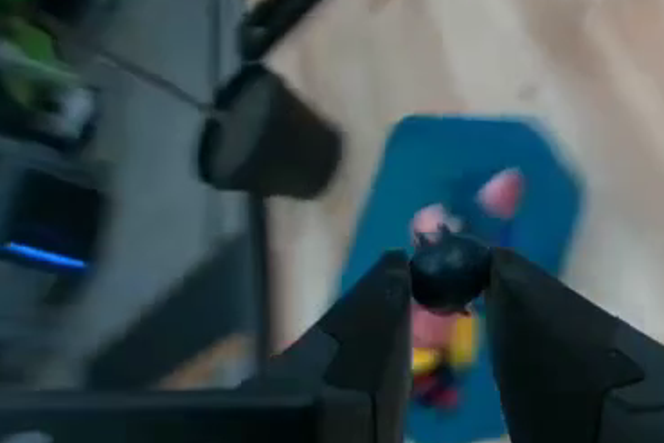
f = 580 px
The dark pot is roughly 11.9 cm across.
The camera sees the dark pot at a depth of 49.4 cm.
